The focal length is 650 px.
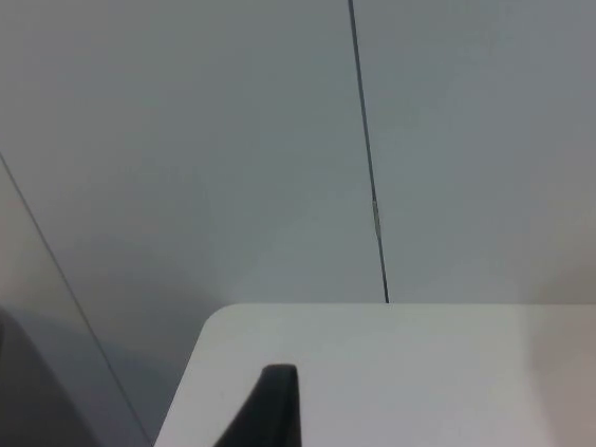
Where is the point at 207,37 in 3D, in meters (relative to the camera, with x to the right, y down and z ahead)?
(-0.078, -0.161, 0.568)

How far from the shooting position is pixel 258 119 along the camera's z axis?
0.61 m

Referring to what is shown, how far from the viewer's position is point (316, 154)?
624mm

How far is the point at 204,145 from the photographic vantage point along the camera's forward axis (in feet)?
2.11

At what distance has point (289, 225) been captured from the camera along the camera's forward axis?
68.9 cm

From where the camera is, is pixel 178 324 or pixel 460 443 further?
pixel 178 324

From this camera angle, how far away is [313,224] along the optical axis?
2.237 ft

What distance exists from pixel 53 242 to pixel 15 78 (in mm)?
212

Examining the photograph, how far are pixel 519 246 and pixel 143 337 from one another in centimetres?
49.1

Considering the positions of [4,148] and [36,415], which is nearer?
[4,148]

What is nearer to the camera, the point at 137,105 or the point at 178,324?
the point at 137,105

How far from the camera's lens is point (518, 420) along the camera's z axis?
0.59 m

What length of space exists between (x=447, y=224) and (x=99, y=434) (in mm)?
689

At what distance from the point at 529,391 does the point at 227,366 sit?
30.9 cm

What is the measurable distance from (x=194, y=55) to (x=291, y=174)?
0.15 meters

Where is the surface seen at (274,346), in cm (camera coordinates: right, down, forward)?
(-2.6, 13.5, 71.5)

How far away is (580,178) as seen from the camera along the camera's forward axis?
588 mm

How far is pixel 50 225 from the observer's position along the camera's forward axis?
755mm

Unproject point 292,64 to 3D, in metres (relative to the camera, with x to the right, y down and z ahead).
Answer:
(-0.005, -0.139, 0.569)

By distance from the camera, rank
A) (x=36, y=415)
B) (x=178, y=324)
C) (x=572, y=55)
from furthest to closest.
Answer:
(x=36, y=415), (x=178, y=324), (x=572, y=55)

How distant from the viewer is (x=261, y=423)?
3.71 inches

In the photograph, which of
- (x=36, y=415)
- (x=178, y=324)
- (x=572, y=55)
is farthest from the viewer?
(x=36, y=415)

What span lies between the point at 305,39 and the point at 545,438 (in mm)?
404
